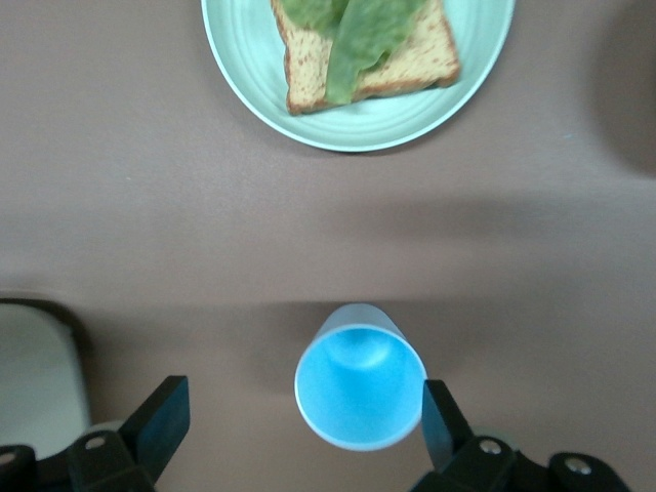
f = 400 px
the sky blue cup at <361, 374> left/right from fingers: 3.3 cm right
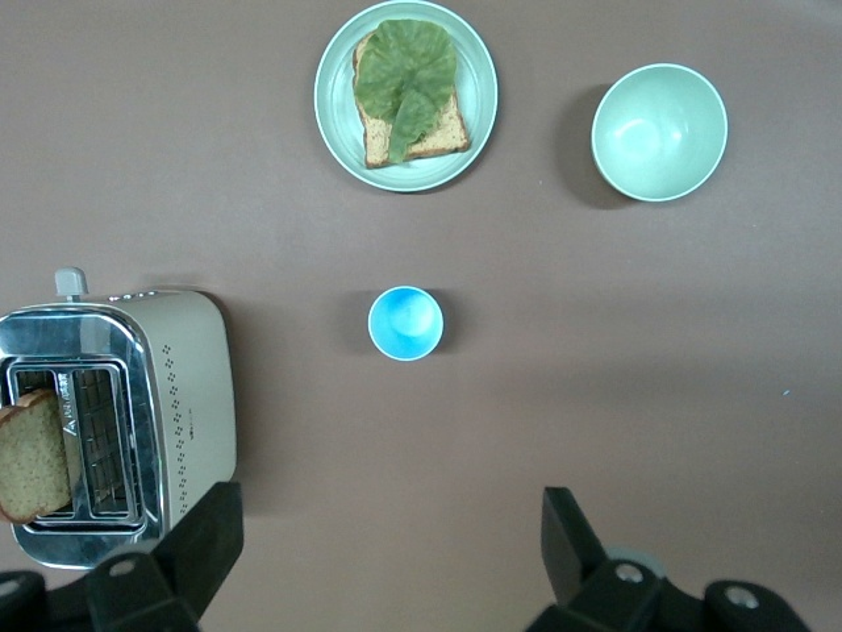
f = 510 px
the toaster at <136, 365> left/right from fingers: 24.3 cm left
